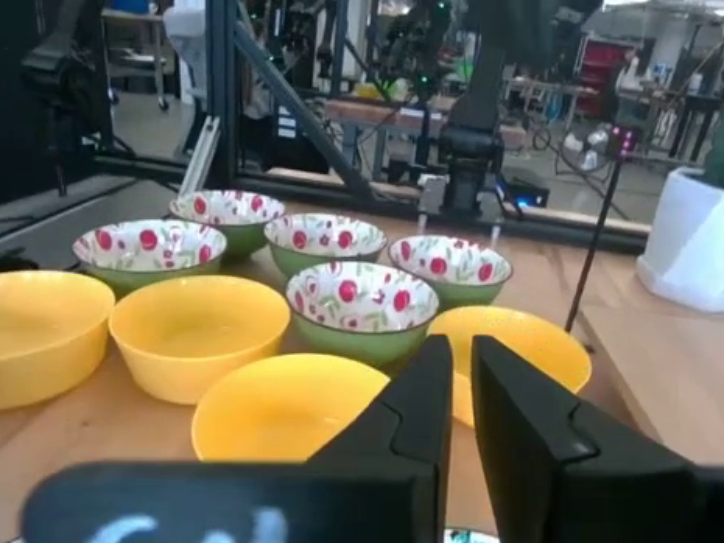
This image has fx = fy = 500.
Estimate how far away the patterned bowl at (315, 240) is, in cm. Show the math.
Real size ≈ 11.7 cm
Edge pixels: (271, 250), (378, 229)
Size in the image = √((378 - 271)² + (250 - 229)²) = 109 px
Depth = focal length · real size / size in the image = 500 · 11.7 / 109 = 53.7 cm
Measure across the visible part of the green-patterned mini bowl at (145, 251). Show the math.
Real size ≈ 11.8 cm
Edge pixels: (84, 267), (222, 234)
Size in the image = √((222 - 84)² + (267 - 234)²) = 142 px
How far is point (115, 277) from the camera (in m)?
0.398
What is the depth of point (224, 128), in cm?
72.2
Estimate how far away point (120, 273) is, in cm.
39.7
